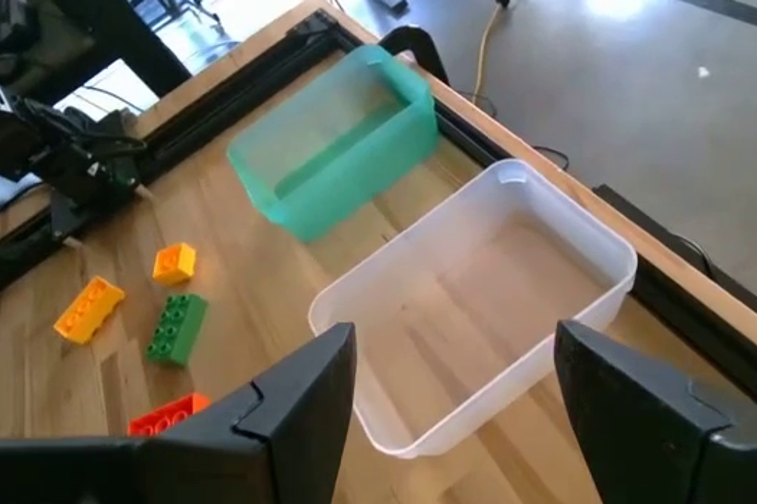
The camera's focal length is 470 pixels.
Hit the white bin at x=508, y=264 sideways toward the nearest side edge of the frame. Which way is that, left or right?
Right

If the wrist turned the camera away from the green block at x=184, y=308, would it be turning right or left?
Right

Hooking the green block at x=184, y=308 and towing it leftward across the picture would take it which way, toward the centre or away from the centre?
Away from the centre

